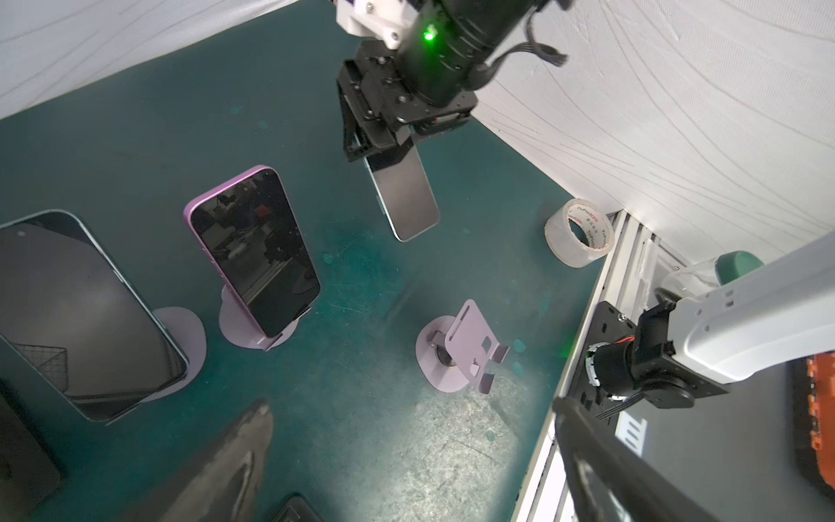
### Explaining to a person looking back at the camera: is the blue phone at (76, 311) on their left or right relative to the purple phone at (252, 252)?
right

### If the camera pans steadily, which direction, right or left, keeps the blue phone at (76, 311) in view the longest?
left

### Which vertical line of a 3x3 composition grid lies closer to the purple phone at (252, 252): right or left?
left

